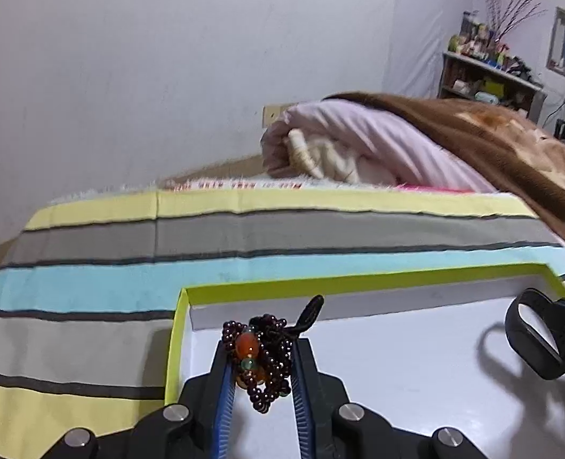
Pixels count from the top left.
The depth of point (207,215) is 26.8 centimeters.
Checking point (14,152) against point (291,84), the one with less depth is point (14,152).
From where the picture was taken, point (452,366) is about 16.5 centimeters away.
